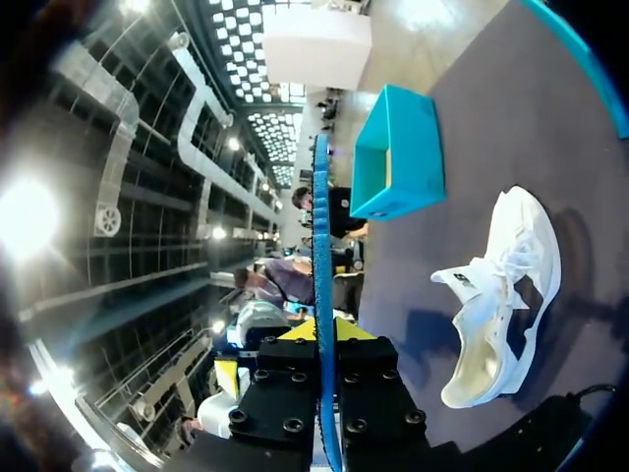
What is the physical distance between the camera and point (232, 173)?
6716mm

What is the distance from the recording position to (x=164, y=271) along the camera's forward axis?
4.275 m

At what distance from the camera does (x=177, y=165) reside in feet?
13.930

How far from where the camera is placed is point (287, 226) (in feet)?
23.749

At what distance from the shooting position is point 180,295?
15.651 ft

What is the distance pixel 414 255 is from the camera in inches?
20.73

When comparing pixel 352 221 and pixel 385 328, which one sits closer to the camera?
pixel 385 328

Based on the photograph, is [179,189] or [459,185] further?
[179,189]

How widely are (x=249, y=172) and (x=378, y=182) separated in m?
7.628

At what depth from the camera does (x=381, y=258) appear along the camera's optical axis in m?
0.771

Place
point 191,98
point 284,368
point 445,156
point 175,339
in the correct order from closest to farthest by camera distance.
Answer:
1. point 284,368
2. point 445,156
3. point 191,98
4. point 175,339

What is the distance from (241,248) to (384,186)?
7442 mm

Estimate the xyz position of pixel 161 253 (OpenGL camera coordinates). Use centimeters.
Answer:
(-437.9, -30.3, -415.1)

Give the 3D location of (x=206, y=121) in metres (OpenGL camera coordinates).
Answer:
(-3.758, 3.729, -4.813)

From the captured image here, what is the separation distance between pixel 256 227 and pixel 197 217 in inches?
94.83

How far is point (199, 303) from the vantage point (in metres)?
5.696

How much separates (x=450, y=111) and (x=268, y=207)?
302.65 inches

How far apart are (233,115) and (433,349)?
824.7cm

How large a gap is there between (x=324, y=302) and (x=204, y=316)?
7.753 meters

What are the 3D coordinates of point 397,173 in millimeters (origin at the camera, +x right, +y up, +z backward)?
(140, 137, -384)

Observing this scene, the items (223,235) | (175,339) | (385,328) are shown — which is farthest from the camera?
(223,235)

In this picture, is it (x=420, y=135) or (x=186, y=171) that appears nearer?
(x=420, y=135)

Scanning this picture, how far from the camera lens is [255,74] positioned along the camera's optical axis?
180.06 inches
